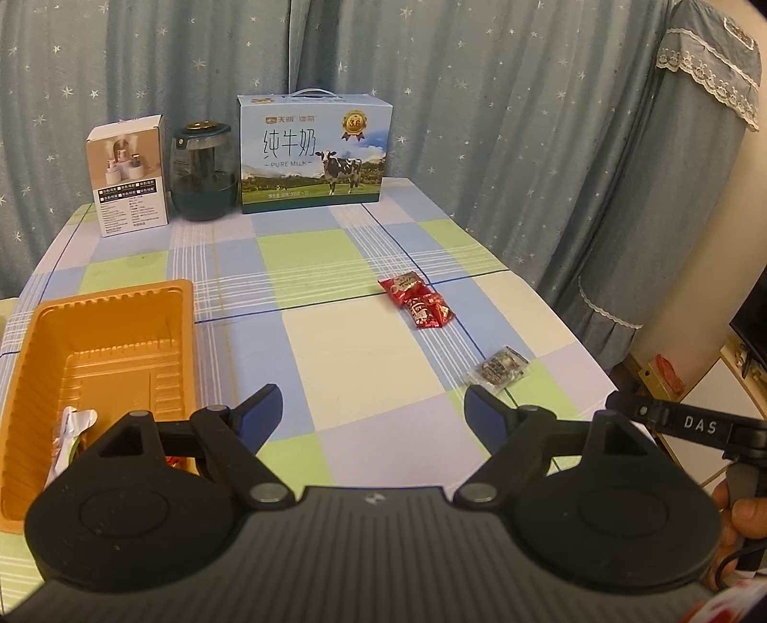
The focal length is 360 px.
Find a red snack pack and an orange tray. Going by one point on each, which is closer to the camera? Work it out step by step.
Red snack pack: at (406, 286), depth ≈ 46.8 cm
Orange tray: at (113, 353), depth ≈ 33.3 cm
Compare the depths: 33.3 < 46.8
Closer to the camera: orange tray
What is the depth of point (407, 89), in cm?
74.7
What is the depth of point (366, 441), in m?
0.320
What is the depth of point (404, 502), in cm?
5.8
